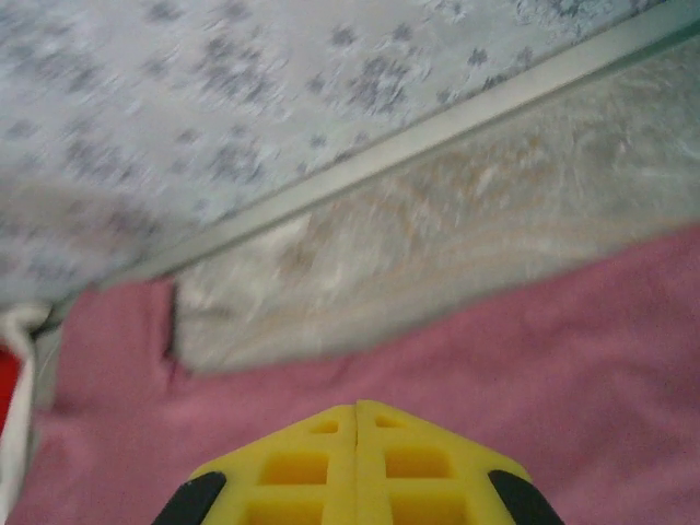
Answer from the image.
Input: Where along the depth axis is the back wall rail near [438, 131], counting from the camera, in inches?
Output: 10.9 in
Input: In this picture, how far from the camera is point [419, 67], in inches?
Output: 9.8 in
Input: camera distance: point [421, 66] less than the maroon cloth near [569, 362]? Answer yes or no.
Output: No
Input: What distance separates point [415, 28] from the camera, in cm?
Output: 22.4 cm
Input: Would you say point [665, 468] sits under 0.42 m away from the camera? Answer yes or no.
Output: Yes
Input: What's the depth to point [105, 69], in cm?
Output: 20.9 cm
